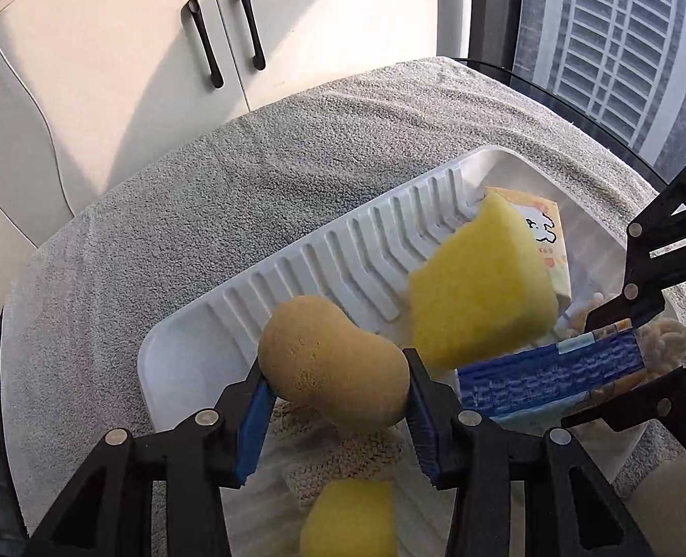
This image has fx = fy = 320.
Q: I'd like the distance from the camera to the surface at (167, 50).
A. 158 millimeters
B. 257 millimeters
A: B
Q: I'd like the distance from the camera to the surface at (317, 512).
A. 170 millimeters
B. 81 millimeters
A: B
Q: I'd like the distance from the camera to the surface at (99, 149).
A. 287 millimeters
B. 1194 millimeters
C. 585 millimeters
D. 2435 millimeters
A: A
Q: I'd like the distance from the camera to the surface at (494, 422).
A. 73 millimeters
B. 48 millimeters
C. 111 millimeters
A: A
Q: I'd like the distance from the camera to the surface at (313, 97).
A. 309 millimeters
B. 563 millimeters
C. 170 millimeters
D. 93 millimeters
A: A
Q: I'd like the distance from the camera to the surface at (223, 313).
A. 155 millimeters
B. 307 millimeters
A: A
